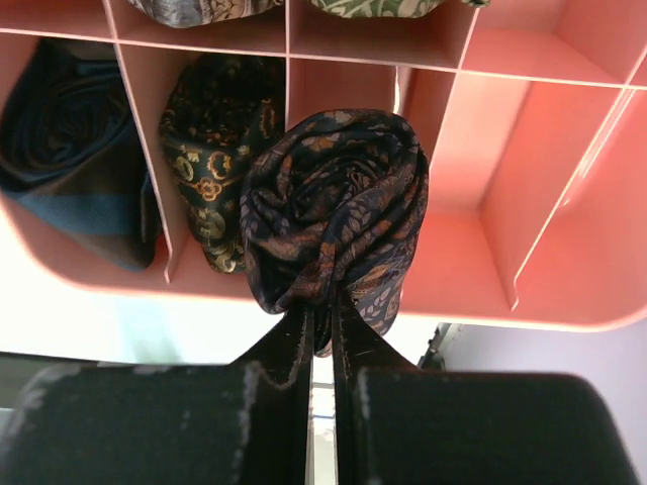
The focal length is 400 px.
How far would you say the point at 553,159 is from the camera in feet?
0.619

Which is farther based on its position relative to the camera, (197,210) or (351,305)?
(197,210)

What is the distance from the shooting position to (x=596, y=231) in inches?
8.72

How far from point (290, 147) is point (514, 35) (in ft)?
0.403

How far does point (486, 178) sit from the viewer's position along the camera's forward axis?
0.246m

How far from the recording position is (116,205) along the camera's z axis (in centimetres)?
17.4

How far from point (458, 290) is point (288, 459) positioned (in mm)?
180

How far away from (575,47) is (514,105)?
0.043 metres

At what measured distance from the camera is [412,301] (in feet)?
0.715

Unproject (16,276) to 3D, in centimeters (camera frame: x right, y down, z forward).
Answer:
(-27.1, 3.5, 34.3)

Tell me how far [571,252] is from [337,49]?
0.176m

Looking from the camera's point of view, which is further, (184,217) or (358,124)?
(184,217)

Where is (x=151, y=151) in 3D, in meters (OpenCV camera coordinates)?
(-0.078, -0.037, 0.175)

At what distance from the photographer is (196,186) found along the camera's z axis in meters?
0.177

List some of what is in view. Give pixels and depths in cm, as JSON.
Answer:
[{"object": "pink tray", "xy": [474, 273], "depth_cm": 23.2}]

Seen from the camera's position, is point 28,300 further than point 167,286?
Yes

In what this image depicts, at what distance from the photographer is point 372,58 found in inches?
5.73

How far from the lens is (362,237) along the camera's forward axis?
13.5cm
